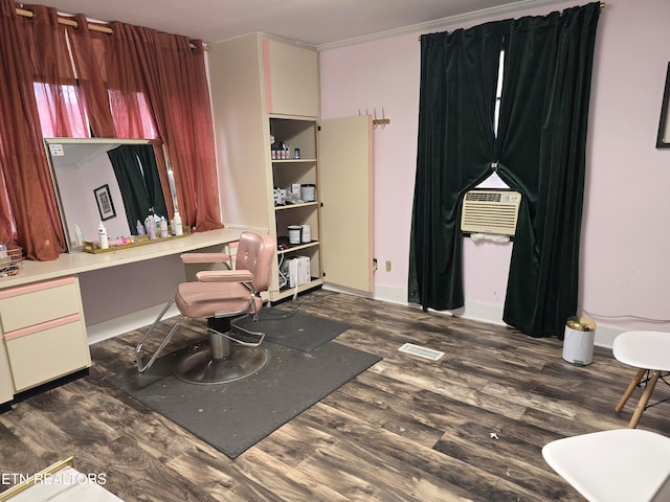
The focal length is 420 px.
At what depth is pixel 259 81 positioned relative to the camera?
348 cm

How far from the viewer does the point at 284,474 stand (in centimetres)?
186

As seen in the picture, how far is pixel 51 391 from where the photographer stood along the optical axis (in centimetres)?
256

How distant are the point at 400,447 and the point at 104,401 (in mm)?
1699

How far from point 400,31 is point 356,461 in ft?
10.6

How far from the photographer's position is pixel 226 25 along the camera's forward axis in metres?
3.26

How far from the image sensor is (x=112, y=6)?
277 cm

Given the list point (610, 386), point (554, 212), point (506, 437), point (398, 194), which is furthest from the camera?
point (398, 194)

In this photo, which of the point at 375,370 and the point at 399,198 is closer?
the point at 375,370

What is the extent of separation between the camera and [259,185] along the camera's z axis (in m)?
3.71

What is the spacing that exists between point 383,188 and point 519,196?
1.20 meters

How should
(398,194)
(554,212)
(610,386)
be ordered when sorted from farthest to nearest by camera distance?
(398,194)
(554,212)
(610,386)

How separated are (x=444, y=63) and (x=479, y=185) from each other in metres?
0.99

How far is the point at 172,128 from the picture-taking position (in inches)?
137

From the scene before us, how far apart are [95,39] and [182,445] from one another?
2.81 m

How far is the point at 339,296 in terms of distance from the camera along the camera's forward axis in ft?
13.9

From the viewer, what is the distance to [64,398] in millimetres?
2475

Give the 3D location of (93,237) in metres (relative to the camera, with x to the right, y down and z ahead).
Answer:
(-1.77, -0.10, 3.12)

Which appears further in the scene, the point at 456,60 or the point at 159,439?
the point at 456,60

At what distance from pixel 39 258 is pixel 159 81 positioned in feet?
5.31

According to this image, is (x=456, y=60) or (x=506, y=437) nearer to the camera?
(x=506, y=437)

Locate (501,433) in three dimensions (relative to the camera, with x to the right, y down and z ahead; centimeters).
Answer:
(82, 90, 209)

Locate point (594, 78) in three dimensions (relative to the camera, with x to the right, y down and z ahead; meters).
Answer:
(1.71, -1.13, 2.79)
